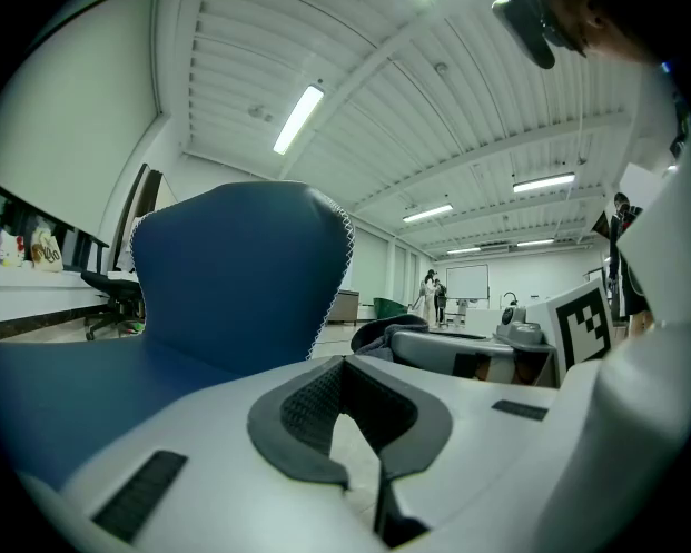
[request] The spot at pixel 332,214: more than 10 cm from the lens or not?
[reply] Yes
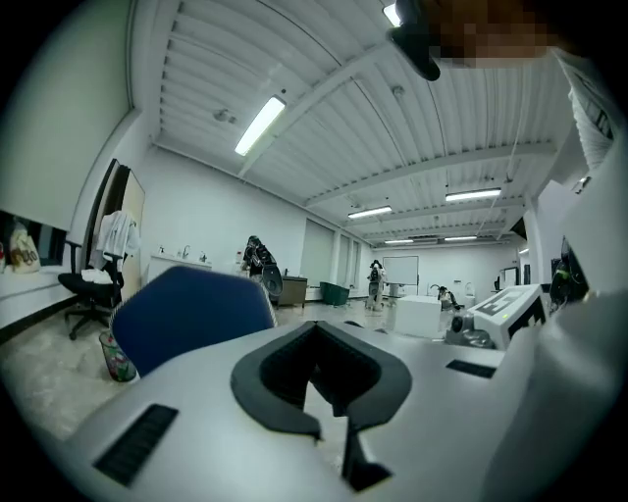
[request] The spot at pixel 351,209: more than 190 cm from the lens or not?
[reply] Yes
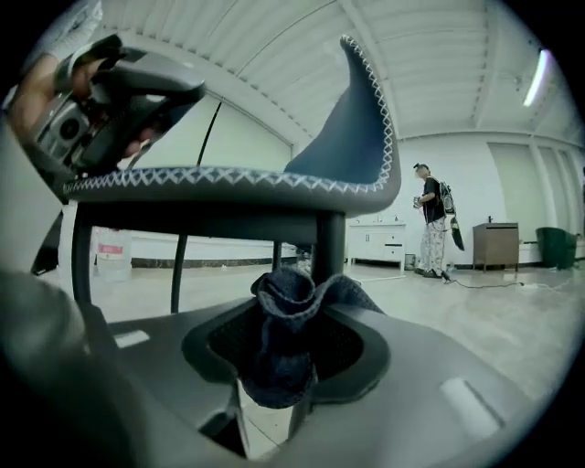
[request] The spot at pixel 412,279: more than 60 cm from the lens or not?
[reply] Yes
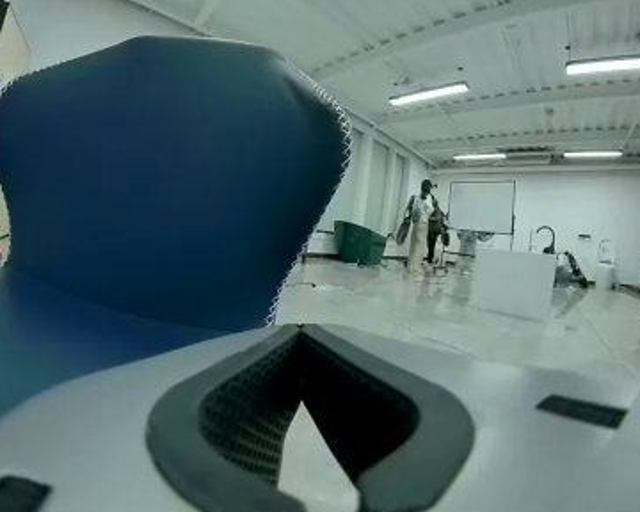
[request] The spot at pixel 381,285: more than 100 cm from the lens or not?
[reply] Yes
